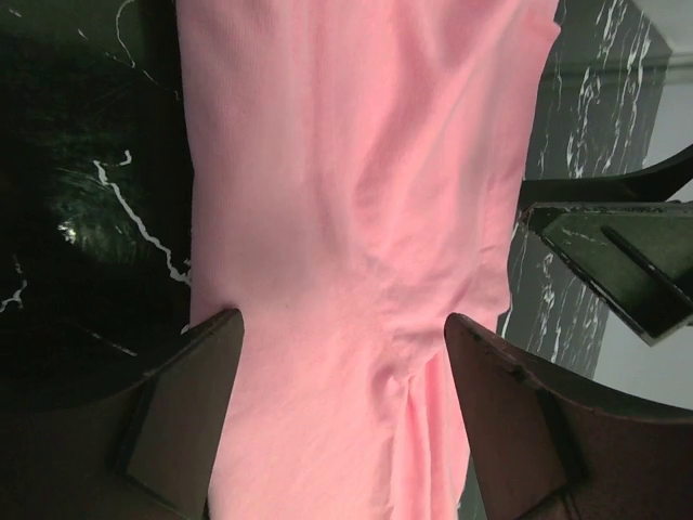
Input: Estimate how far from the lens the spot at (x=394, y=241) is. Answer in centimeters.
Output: roughly 19.9 centimeters
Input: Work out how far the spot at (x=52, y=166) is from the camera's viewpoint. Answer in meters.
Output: roughly 0.109 meters
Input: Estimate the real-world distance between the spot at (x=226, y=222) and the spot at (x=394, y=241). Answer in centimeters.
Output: roughly 8.9 centimeters
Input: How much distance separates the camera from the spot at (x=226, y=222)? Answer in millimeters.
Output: roughly 134 millimeters
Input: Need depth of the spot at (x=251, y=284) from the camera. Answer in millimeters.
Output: roughly 148 millimeters
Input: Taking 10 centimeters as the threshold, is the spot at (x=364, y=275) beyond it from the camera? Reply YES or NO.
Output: YES
